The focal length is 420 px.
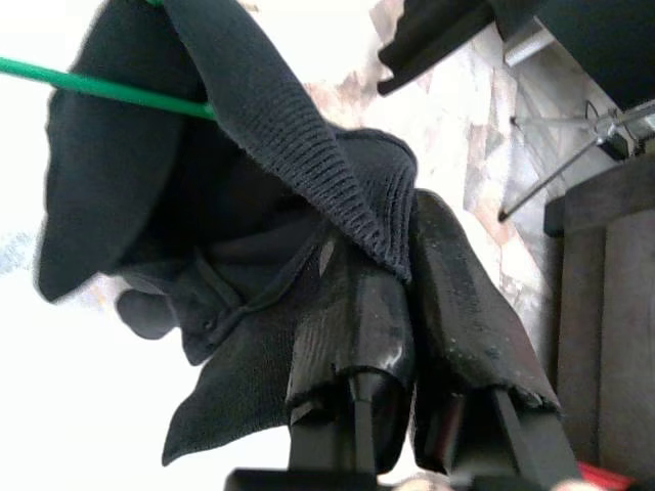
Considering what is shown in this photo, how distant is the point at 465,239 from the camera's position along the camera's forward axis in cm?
7.3

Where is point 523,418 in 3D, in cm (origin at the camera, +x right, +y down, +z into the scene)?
(3.3, 2.9, 6.9)

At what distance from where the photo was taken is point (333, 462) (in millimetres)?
64

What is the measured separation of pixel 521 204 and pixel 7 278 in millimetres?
1271

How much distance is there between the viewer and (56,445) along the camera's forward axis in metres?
0.663

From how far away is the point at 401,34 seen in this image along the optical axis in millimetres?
1018

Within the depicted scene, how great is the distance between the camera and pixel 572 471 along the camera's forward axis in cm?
6.8

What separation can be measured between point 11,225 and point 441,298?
0.817m

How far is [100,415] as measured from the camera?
0.699 metres

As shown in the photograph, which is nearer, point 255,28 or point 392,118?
point 255,28

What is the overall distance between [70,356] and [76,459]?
165 millimetres

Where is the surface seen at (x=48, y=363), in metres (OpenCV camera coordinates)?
(-0.456, 0.198, 0.675)

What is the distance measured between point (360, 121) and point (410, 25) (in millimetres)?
254

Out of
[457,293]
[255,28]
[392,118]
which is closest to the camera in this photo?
[457,293]

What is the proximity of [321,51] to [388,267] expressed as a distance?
44.25 inches

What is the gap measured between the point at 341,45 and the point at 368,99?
0.530ft

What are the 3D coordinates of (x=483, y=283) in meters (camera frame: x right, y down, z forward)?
(0.024, 0.006, 0.064)

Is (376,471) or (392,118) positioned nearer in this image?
(376,471)

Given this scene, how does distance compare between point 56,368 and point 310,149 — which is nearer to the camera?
point 310,149

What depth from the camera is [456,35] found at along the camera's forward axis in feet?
3.014

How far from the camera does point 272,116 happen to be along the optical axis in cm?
7.7

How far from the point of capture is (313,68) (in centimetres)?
104.8

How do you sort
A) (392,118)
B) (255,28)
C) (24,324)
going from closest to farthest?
1. (255,28)
2. (24,324)
3. (392,118)
